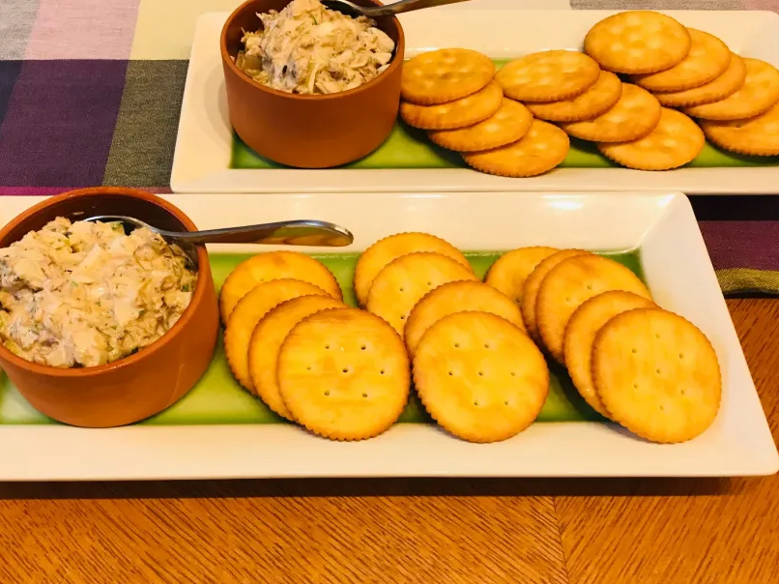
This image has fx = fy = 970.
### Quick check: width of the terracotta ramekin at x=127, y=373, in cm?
8.4 centimeters

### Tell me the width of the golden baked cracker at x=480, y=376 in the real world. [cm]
5.0 centimeters

